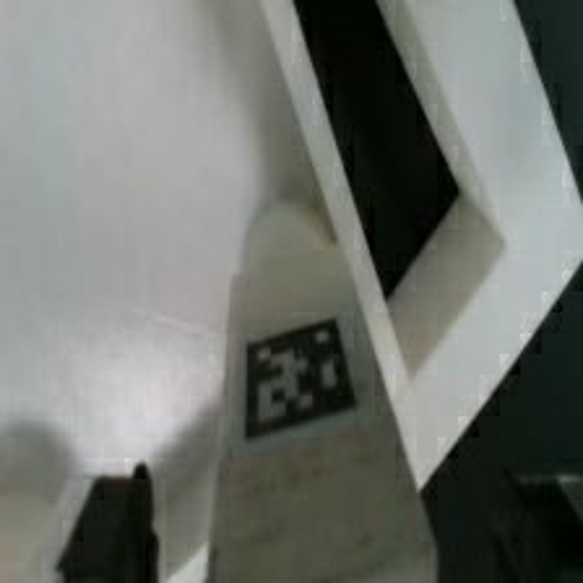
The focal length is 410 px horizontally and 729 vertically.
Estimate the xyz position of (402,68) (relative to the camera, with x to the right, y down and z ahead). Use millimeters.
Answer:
(33, -39, 129)

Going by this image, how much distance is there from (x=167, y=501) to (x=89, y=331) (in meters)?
0.04

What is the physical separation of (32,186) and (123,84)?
3.4 centimetres

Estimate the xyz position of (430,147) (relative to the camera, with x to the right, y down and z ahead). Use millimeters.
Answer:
(45, -26, 136)

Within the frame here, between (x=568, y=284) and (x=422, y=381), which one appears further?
(x=568, y=284)

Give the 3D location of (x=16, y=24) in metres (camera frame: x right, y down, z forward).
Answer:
(-0.079, -0.042, 0.116)

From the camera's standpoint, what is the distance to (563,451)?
0.560 feet

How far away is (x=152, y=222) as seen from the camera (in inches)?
5.20

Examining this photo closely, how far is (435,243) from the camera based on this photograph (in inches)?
5.50

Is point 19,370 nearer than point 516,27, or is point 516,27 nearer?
point 516,27

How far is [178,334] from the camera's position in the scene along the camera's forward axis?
14.1 cm

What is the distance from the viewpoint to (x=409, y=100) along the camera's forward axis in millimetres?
132

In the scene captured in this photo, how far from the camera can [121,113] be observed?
0.12 meters

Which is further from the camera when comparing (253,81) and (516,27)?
(253,81)

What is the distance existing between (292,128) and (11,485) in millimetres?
106

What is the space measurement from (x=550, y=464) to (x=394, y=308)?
0.09 meters

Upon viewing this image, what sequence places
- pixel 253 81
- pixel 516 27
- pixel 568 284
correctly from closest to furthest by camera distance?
pixel 516 27 → pixel 253 81 → pixel 568 284

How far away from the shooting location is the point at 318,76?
12.7 centimetres

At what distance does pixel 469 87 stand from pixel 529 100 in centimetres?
1.7

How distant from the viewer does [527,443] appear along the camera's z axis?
0.17 meters

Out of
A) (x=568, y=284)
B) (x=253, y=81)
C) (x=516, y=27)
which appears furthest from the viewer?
(x=568, y=284)

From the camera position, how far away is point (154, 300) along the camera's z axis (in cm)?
13.8

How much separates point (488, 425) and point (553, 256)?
57mm
